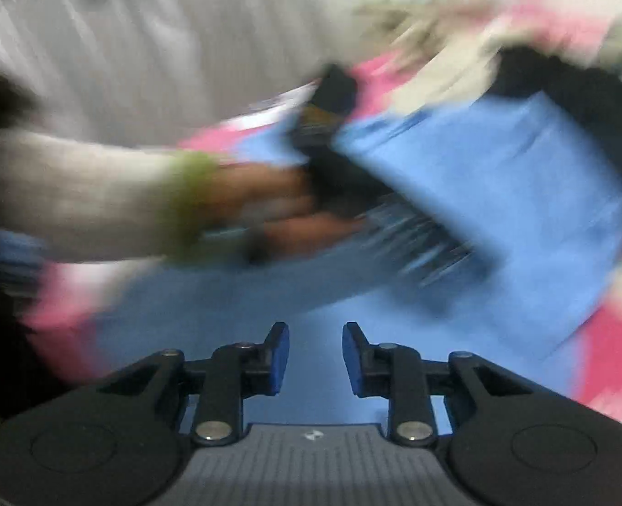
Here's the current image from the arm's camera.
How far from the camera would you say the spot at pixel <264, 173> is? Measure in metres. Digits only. 0.248
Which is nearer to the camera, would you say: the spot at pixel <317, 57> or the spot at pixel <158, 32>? spot at pixel <158, 32>
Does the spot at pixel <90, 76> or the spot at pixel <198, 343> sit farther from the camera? spot at pixel <90, 76>
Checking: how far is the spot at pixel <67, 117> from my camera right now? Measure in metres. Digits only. 1.070
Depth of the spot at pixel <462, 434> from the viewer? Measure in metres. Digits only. 0.050
